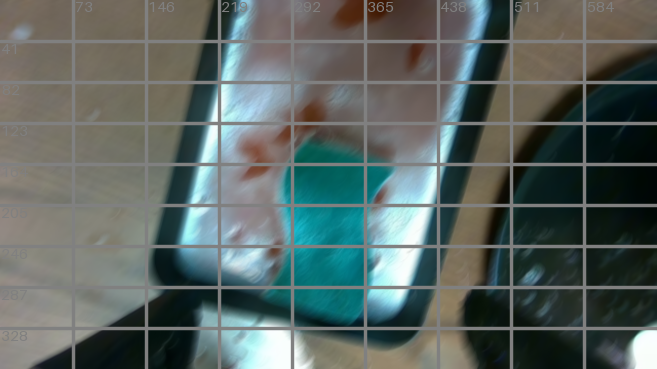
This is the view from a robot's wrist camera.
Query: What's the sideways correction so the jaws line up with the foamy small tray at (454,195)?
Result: 3.6 in to the right.
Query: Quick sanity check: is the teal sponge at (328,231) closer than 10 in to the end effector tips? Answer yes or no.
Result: Yes.
